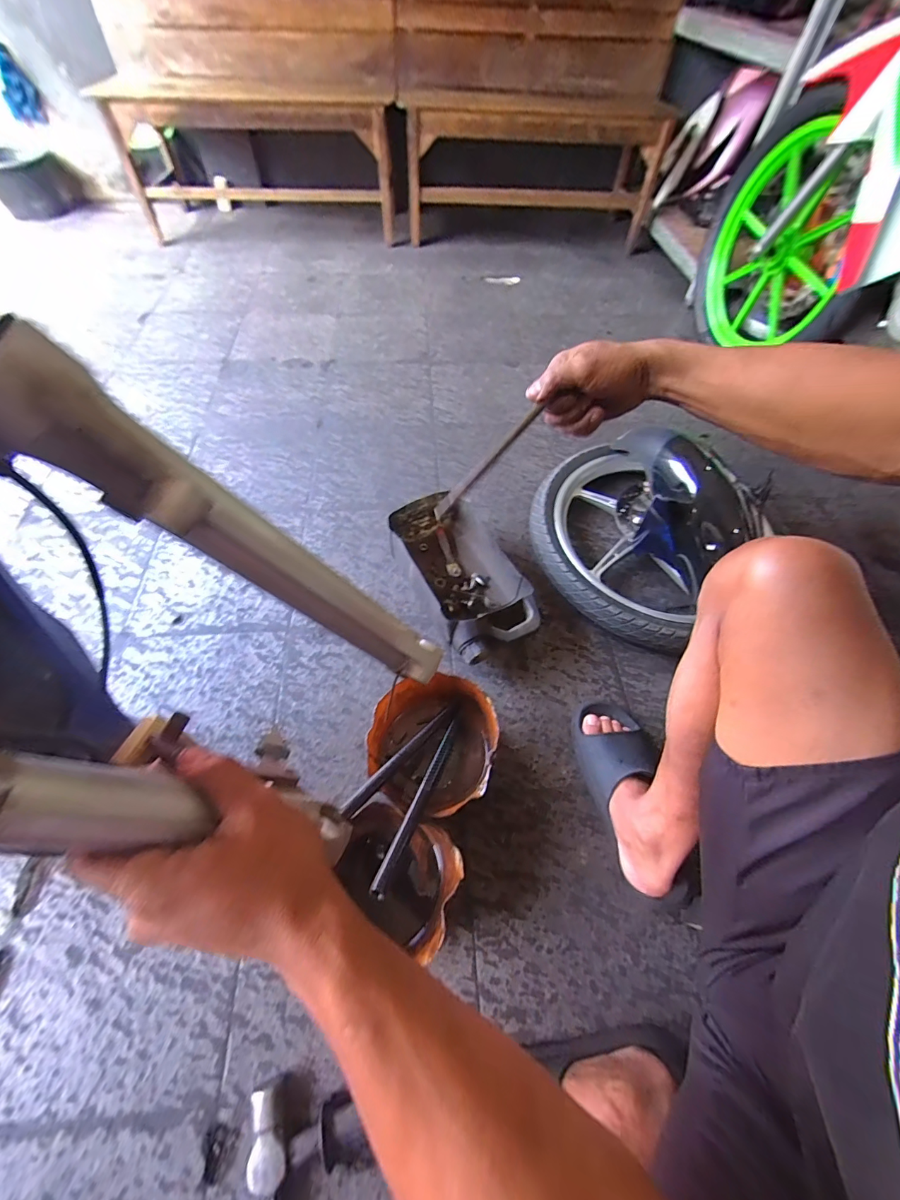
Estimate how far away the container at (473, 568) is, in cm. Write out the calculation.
Edge pixels: (420, 497), (508, 643)
True span ≈ 32.4 cm
Span in the image = √((508 − 420)² + (643 − 497)²) = 170 px
Focal length ≈ 420 px
Distance from the camera = focal length × true span ÷ span in the image = 420 × 32.4 ÷ 170 = 80.0 cm
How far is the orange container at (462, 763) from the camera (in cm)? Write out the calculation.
Edge pixels: (438, 673), (438, 820)
True span ≈ 22.5 cm
Span in the image = 820 − 673 = 147 px
Distance from the camera = focal length × true span ÷ span in the image = 420 × 22.5 ÷ 147 = 64.3 cm
